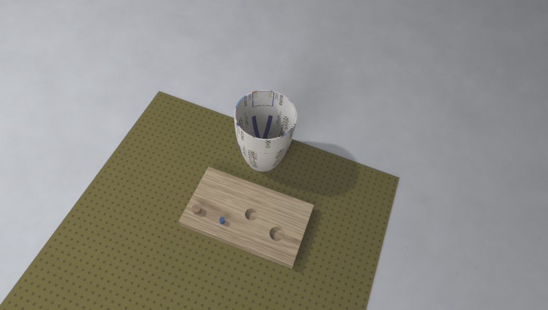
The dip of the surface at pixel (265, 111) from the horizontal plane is 85°.
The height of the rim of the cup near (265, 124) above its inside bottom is 9.8 cm.
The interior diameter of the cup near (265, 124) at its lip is 7.4 cm.
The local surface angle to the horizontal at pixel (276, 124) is 81°.
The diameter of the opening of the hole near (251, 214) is 1.7 cm.
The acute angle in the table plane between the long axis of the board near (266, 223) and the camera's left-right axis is 20°.
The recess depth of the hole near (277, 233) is 0.7 cm.
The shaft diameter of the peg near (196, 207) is 1.1 cm.
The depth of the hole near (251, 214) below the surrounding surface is 0.7 cm.
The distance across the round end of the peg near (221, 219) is 0.6 cm.
